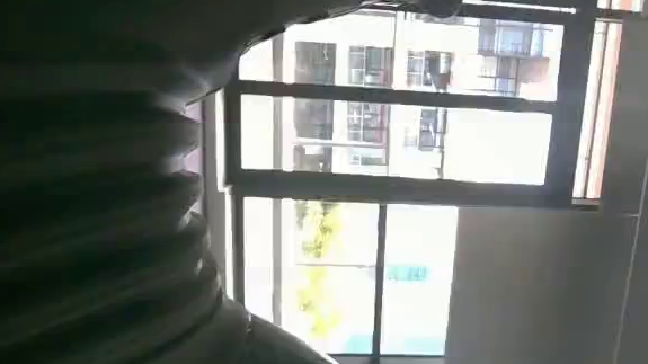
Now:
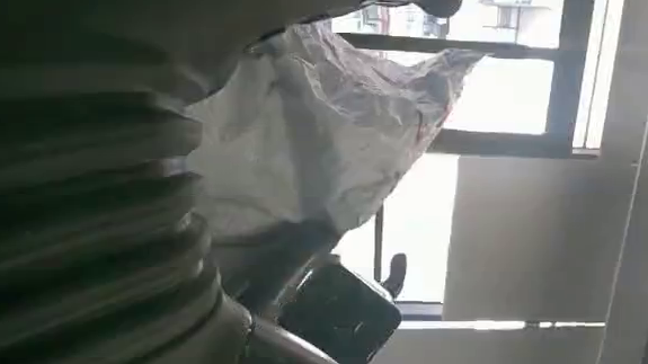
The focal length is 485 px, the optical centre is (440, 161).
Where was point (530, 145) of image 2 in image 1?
[530, 196]
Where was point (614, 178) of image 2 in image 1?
[615, 229]
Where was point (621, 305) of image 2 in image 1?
[626, 359]
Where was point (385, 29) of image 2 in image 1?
[387, 79]
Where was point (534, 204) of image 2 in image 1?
[535, 254]
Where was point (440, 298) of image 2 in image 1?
[441, 350]
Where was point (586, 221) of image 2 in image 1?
[588, 272]
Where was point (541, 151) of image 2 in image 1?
[541, 202]
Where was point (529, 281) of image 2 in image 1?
[531, 333]
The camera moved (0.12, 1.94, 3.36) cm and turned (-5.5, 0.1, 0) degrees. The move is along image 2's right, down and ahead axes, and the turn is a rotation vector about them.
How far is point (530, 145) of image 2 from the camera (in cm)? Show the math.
In image 1: (530, 196)
Lens distortion: small
Corrected for the turn = (530, 196) rotated by (5.5, -0.1, 0) degrees = (529, 149)
Parallax in y = 149 − 145 = 4 px, too small to triangulate
Depth ≈ 283.7 cm
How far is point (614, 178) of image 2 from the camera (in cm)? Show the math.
In image 1: (615, 229)
Lens distortion: small
Corrected for the turn = (615, 229) rotated by (5.5, -0.1, 0) degrees = (613, 182)
Parallax in y = 182 − 178 = 4 px, too small to triangulate
Depth ≈ 280.8 cm
